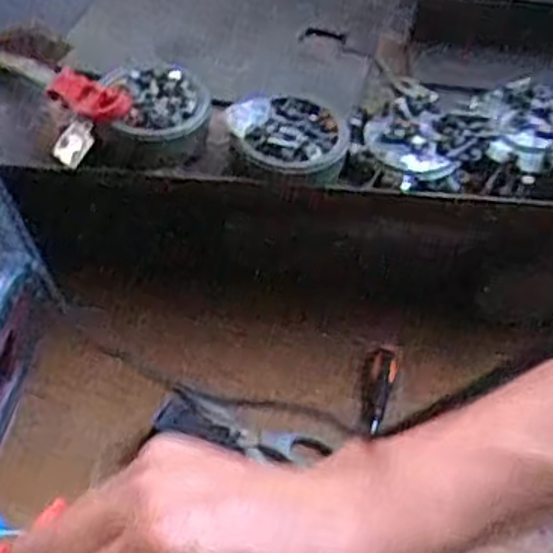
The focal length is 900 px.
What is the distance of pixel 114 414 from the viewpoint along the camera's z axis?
908mm

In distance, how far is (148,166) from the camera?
80.8 centimetres

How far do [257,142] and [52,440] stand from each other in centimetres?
34.8

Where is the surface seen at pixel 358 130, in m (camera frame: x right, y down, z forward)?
(0.076, -0.135, 0.833)

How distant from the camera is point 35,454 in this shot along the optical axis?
2.815 feet

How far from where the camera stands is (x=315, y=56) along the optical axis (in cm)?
99.1

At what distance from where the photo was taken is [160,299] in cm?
89.9

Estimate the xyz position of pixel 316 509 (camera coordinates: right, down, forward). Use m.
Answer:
(0.014, 0.085, 0.332)

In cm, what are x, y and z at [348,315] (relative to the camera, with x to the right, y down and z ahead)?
(7.1, 3.8, 89.9)

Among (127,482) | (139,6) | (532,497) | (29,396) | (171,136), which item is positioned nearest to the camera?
(127,482)

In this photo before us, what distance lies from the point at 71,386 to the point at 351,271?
0.300m

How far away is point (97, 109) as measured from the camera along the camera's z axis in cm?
78.8

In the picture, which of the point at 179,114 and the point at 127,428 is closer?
the point at 179,114

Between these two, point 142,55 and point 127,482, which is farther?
point 142,55

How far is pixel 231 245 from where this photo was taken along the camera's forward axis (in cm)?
85.8

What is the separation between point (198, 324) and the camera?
909mm

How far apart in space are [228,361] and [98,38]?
454 millimetres

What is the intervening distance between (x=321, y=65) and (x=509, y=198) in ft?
0.984

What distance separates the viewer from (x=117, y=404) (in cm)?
91.1

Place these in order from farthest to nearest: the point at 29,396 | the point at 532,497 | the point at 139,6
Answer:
the point at 139,6 → the point at 29,396 → the point at 532,497

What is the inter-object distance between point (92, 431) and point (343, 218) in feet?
1.074

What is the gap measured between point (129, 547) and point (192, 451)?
6.6 cm

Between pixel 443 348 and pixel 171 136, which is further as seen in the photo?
pixel 443 348
